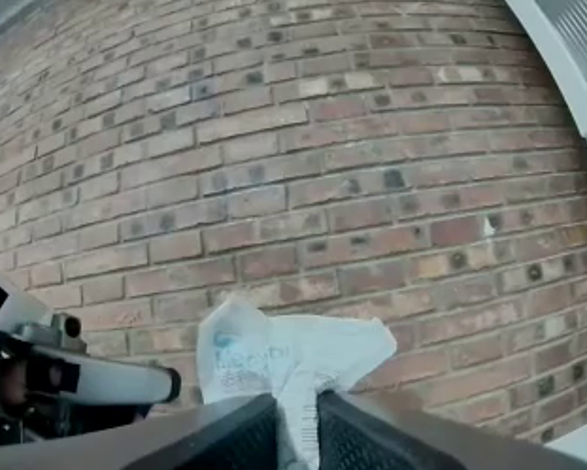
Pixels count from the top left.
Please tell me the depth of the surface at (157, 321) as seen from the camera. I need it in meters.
It's about 0.514 meters away.

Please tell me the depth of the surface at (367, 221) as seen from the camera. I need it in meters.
It's about 0.519 meters away.

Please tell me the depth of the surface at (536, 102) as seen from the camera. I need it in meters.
It's about 0.543 meters away.

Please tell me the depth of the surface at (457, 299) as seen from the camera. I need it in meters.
It's about 0.477 meters away.

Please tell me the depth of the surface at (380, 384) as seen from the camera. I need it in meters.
It's about 0.458 meters away.

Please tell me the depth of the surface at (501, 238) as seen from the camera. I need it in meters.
It's about 0.491 meters away.

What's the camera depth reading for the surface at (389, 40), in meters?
Approximately 0.599 meters.

